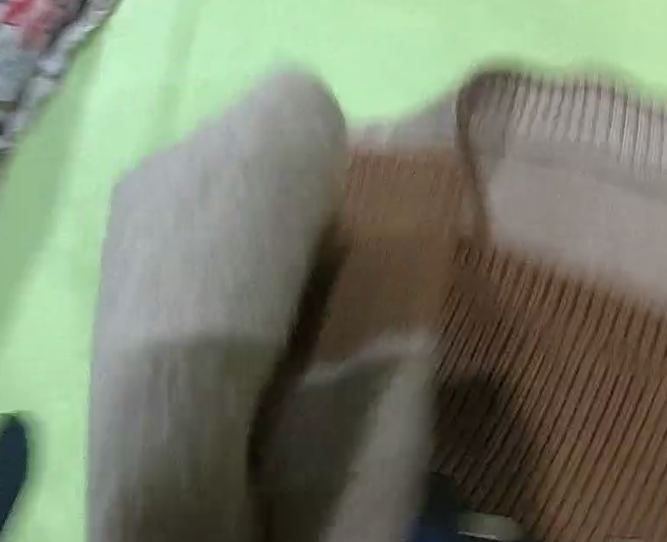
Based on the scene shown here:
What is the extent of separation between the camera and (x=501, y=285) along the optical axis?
4.82 inches

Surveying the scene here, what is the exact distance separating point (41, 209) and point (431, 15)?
0.818ft

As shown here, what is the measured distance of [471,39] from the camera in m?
0.17

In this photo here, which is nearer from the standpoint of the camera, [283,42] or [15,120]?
[283,42]

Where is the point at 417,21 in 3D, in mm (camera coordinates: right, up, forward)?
(35, 90, 178)

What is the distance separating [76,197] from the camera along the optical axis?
0.27 meters

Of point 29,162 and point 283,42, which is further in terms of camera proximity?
point 29,162

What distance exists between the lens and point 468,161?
0.13 metres

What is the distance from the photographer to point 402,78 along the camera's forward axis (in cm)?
17.8

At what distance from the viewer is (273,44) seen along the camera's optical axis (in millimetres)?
211

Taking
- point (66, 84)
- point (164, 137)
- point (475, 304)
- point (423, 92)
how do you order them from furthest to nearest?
point (66, 84)
point (164, 137)
point (423, 92)
point (475, 304)

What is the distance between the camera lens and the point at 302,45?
8.00 inches

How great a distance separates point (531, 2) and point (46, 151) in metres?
0.29

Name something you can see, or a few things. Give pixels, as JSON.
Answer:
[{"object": "tan ribbed band", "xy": [624, 352]}, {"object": "beige sweater", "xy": [196, 318]}]

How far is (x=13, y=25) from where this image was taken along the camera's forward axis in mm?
296

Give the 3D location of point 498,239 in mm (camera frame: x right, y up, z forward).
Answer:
(41, 8, 126)

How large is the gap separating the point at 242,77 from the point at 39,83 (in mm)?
208

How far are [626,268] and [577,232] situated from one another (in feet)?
0.05
